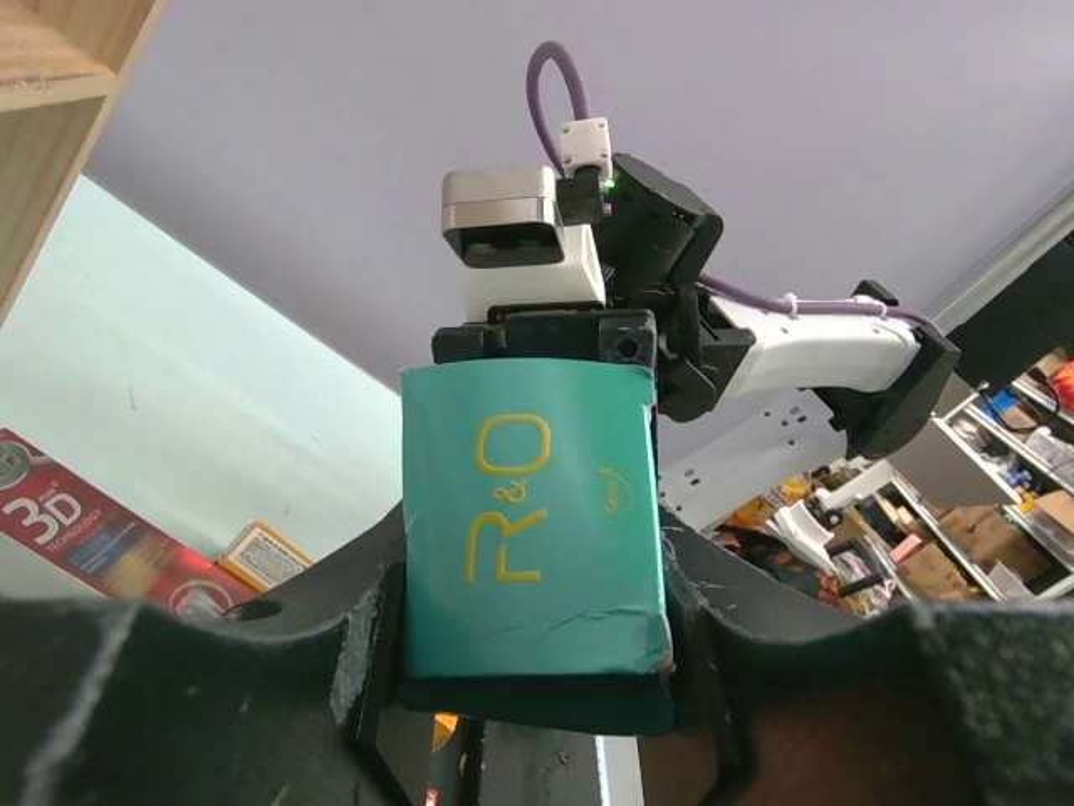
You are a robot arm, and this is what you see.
Of the pair the teal carton seen at [534, 571] and the red box seen at [54, 512], the one farther out is the red box.
The teal carton seen at [534, 571] is roughly 4 cm across.
Tip to tip, the teal carton seen at [534, 571] measures about 5 cm.
